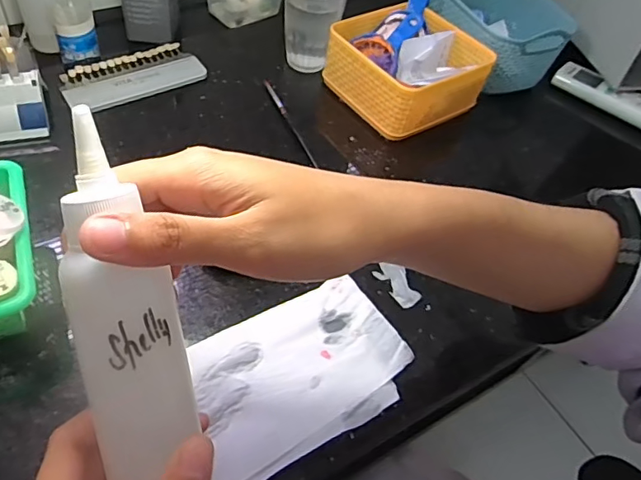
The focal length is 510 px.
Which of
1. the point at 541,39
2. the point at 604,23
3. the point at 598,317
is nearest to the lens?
the point at 598,317

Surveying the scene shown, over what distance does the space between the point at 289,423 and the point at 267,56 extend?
16.51 inches

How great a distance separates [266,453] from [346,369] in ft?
0.25

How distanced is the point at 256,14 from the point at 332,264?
21.78 inches

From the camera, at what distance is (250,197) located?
0.19m

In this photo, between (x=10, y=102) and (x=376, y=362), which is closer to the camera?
(x=376, y=362)

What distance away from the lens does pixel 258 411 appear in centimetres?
33.6

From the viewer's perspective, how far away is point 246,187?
0.19 meters

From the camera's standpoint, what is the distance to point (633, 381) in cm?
31.3

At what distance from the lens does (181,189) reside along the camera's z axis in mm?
193

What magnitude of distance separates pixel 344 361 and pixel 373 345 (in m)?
0.02

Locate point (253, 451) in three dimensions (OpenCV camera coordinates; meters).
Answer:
(-0.043, 0.128, 0.320)

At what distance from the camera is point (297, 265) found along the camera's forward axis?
196mm

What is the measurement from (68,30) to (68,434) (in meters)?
0.46

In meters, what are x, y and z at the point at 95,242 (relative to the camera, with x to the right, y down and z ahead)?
(-0.074, 0.001, 0.160)

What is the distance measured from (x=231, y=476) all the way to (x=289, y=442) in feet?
0.13

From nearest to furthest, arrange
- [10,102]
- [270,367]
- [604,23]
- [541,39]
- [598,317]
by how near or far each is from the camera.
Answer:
1. [598,317]
2. [270,367]
3. [10,102]
4. [541,39]
5. [604,23]

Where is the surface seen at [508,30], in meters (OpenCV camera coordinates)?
(0.242, -0.276, 0.674)

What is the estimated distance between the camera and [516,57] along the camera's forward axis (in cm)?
56.9

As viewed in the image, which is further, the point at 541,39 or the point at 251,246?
the point at 541,39

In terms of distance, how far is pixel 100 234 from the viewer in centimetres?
16.1

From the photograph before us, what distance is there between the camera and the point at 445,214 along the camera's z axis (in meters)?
0.22

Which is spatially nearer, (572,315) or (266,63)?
(572,315)
